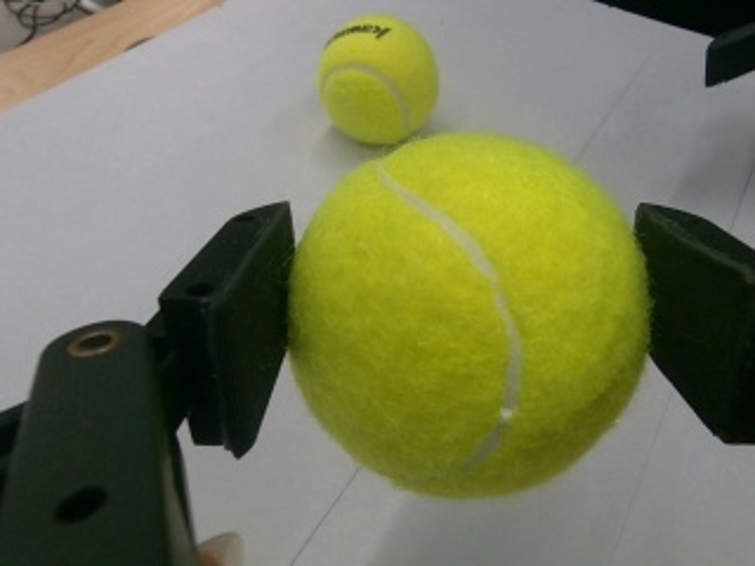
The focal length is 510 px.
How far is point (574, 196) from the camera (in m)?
0.091
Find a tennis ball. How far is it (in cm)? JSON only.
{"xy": [468, 288], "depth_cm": 8.1}
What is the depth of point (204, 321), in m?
0.074
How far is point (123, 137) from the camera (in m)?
0.292
